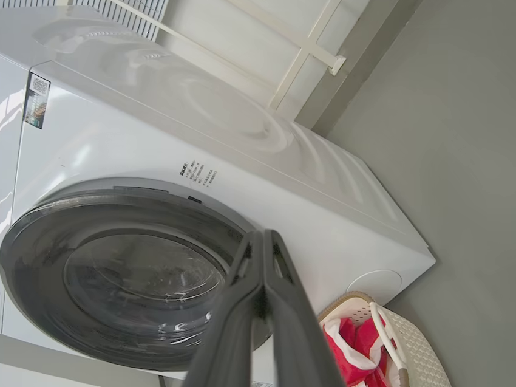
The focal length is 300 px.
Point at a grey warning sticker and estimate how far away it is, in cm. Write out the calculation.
Position in the image: (39, 85)
Edge pixels: (32, 124), (40, 77)
Size in the image = √((40 − 32)² + (124 − 77)²) = 48 px
True size ≈ 6.3 cm
Depth = focal length × true size / size in the image = 300 × 6.3 / 48 = 39.4 cm
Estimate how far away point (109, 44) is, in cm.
57.1
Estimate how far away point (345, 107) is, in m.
1.218
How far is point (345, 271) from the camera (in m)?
0.557
